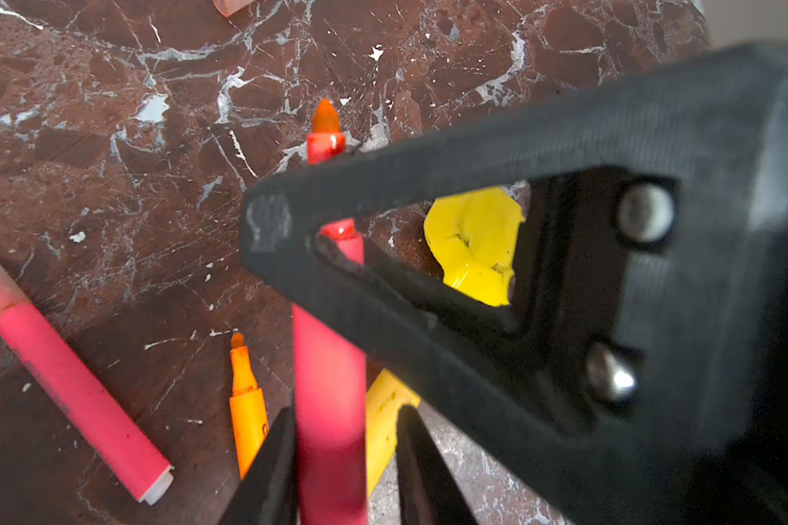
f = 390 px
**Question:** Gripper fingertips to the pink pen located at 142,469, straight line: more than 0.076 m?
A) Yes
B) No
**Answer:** A)

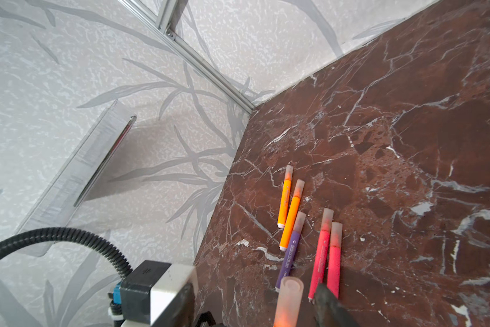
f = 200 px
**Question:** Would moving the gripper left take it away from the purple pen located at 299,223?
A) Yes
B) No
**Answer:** A)

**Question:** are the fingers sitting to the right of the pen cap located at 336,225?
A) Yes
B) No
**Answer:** B)

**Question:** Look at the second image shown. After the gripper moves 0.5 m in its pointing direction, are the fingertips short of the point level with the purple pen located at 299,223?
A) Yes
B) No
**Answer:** B)

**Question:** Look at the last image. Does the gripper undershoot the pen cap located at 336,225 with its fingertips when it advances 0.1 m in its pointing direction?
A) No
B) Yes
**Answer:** B)

